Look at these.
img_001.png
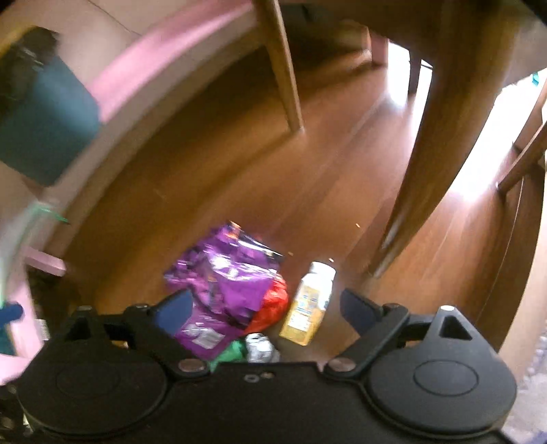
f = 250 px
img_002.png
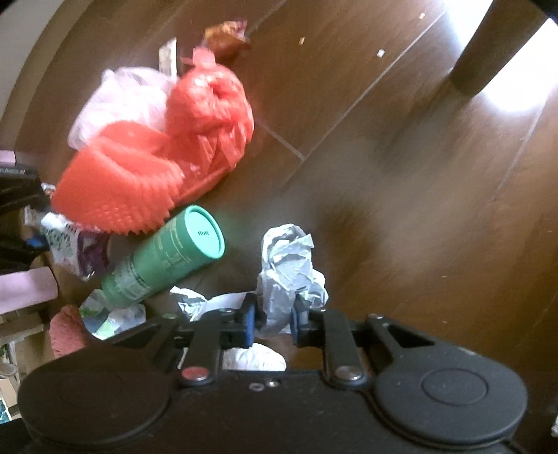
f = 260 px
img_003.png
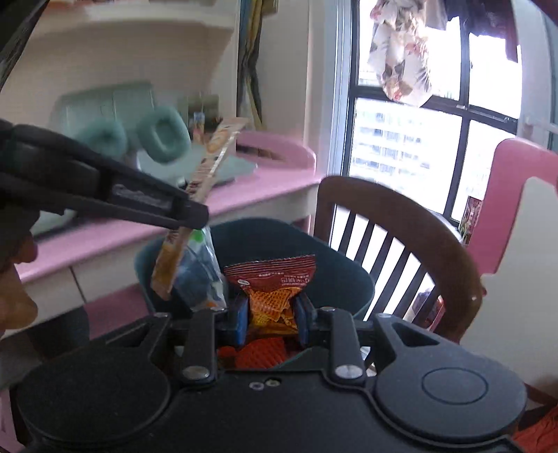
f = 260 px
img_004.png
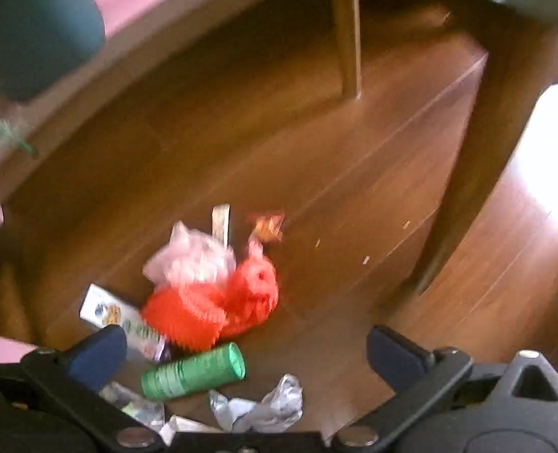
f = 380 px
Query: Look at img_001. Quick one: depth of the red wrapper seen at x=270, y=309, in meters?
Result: 0.390 m
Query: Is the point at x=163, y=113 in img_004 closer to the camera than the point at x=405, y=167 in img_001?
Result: Nope
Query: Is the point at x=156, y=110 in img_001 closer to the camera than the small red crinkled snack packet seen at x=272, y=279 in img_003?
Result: Nope
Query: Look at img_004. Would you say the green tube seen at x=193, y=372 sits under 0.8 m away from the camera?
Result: Yep
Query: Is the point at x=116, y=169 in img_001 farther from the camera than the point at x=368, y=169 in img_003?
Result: Nope
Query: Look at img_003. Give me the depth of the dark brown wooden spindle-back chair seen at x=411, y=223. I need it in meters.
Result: 0.379 m
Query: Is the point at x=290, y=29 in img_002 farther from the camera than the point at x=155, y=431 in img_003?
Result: Yep
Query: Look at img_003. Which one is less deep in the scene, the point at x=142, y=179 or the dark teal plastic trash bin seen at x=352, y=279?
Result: The point at x=142, y=179
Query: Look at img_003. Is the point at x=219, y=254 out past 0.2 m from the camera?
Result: Yep
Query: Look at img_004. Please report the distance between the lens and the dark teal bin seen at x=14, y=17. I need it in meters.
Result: 0.344 m
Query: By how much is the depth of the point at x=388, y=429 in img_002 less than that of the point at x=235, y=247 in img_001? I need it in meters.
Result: 0.327 m
